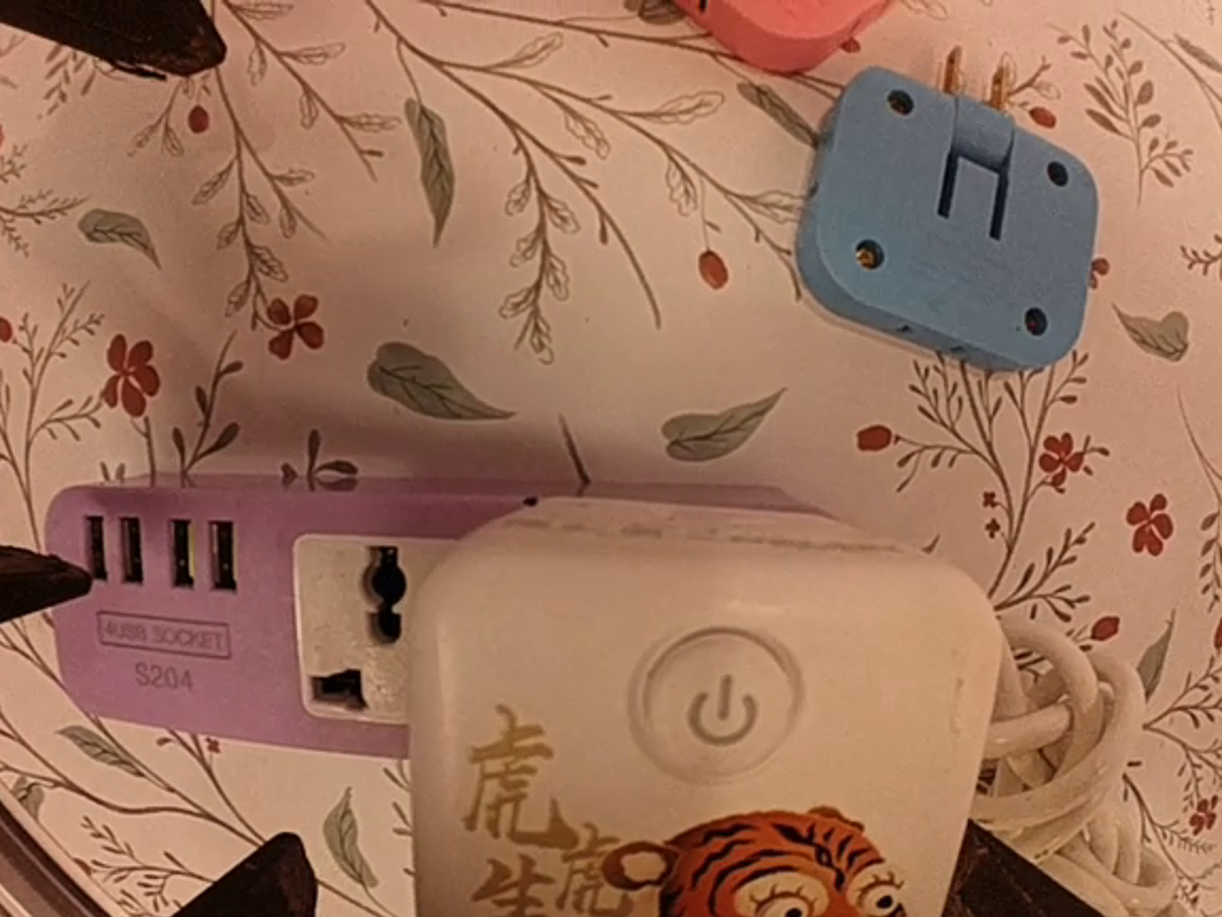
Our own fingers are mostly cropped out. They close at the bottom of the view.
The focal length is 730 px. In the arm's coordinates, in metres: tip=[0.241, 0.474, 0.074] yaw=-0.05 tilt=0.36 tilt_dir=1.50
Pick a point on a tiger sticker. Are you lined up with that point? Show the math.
Tiger sticker: pixel (773, 913)
Going straight down, the gripper lands at: (623, 879)
Error right in the picture ≈ 0.015 m
Error up in the picture ≈ 0.016 m, ignoring height (the point only appears below the landing spot because of the viewpoint)
Picture right, in the arm's axes = (cos(yaw), sin(yaw)) = (cos(-0.05), sin(-0.05)) = (0.999, -0.050)
Picture up, in the arm's axes = (-sin(yaw), cos(yaw)) = (0.050, 0.999)
Move = error right × picture right + error up × picture up = 0.015 × (0.999, -0.050) + 0.016 × (0.050, 0.999) = (0.016, 0.015) m
New position = tip + move = (0.241, 0.474) + (0.016, 0.015) = (0.257, 0.489) m
Length of the move = √(0.016² + 0.015²) = 0.022 m
Lined up (within 0.02 m)? 0.022 ≥ 0.02, so no
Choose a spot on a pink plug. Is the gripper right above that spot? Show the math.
Pink plug: pixel (783, 37)
Going straight down, the gripper lands at: (623, 879)
Error right in the picture ≈ 0.038 m
Error up in the picture ≈ 0.146 m
Picture right, in the arm's axes = (cos(yaw), sin(yaw)) = (cos(-0.05), sin(-0.05)) = (0.999, -0.050)
Picture up, in the arm's axes = (-sin(yaw), cos(yaw)) = (0.050, 0.999)
Move = error right × picture right + error up × picture up = 0.038 × (0.999, -0.050) + 0.146 × (0.050, 0.999) = (0.045, 0.144) m
New position = tip + move = (0.241, 0.474) + (0.045, 0.144) = (0.286, 0.618) m
Length of the move = √(0.045² + 0.144²) = 0.151 m
Lined up (within 0.02 m)? 0.151 ≥ 0.02, so no
